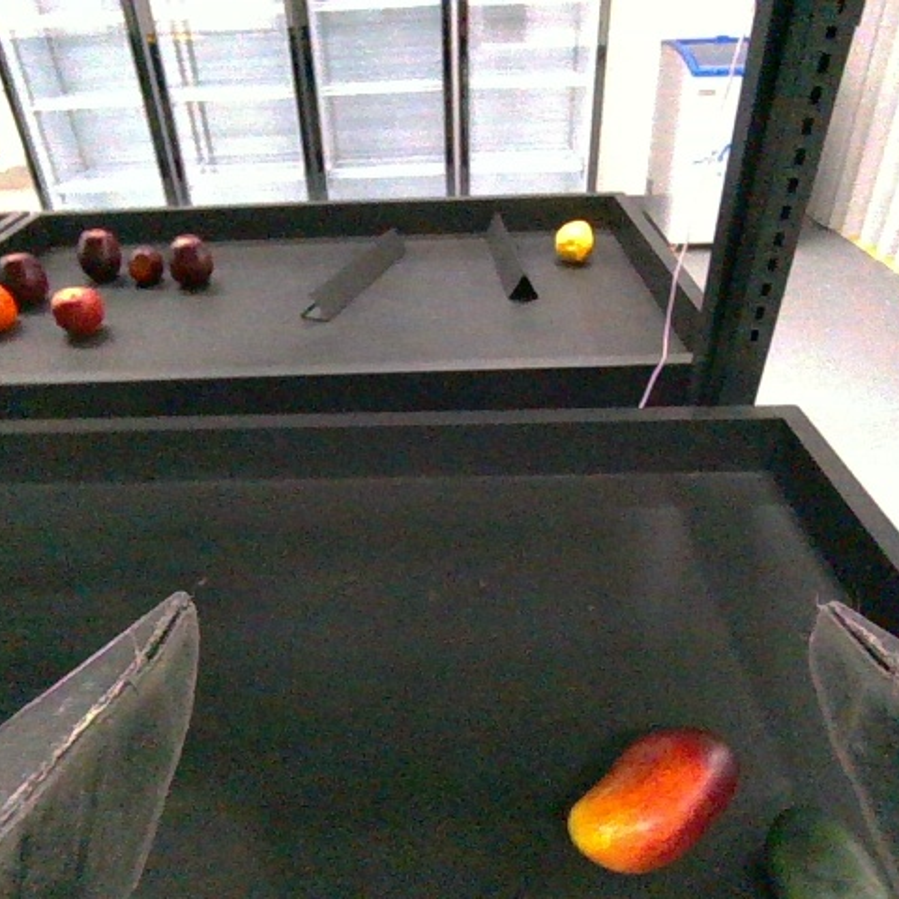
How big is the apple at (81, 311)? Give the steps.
True size: about 7.2 cm
Opposite edges: (53, 311), (103, 311)
Size in the image = 103 - 53 = 50 px
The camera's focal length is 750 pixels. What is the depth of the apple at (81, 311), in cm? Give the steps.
Depth = focal length * true size / size in the image = 750 * 7.2 / 50 = 108.0 cm
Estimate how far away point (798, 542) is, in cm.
72.1
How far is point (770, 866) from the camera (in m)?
0.438
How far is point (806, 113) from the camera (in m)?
0.655
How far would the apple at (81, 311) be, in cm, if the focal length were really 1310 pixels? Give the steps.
Depth = focal length * true size / size in the image = 1310 * 7.2 / 50 = 188.6 cm
